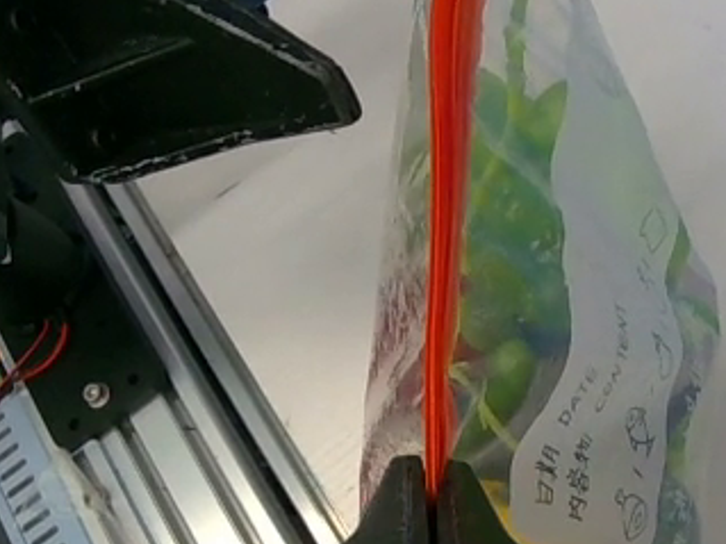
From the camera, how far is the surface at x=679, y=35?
464 mm
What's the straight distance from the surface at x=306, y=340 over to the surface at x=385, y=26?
188 mm
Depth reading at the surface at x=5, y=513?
484 mm
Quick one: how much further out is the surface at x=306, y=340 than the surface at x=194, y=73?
267 mm
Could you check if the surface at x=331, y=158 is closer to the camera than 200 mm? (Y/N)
N
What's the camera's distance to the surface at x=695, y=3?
468 mm
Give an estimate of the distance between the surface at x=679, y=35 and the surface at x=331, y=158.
196 mm
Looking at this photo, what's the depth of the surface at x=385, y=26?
523 mm
